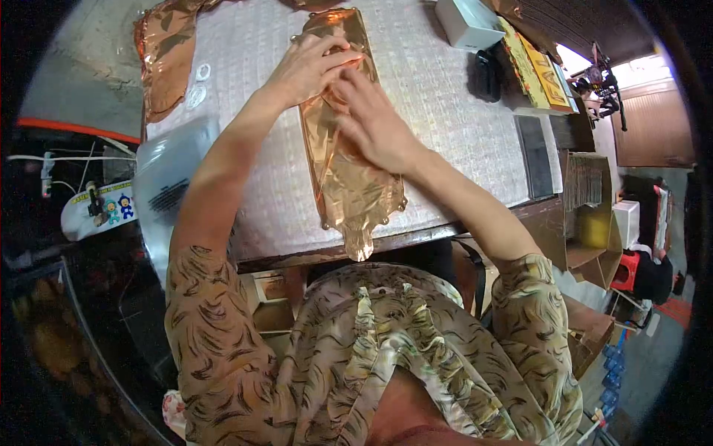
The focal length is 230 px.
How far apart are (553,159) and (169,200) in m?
0.75

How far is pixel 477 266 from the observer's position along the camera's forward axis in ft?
1.82

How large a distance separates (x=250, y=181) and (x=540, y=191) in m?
0.54

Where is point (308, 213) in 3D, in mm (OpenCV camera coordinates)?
(-65, -13, 345)

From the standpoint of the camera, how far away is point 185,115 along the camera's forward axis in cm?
31.7

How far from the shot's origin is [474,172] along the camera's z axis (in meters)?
0.34

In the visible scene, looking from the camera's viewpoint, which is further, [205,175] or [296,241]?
[296,241]

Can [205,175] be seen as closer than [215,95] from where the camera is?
Yes

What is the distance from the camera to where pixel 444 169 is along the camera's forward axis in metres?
0.28

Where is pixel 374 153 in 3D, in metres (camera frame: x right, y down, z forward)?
(0.030, -0.090, 0.289)

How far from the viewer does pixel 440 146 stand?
33.6 centimetres

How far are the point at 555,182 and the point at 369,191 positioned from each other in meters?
0.40

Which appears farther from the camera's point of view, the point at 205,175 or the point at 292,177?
the point at 292,177

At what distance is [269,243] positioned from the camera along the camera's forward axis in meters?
0.34

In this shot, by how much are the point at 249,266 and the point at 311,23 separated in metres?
0.46

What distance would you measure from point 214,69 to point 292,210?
330 millimetres

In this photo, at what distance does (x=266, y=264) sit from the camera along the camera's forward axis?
0.34m

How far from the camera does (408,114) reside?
1.092ft

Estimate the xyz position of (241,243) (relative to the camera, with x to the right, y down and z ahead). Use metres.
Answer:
(-0.179, 0.035, 0.341)

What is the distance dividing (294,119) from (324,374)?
13.86 inches

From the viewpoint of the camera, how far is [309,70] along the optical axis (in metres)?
0.28
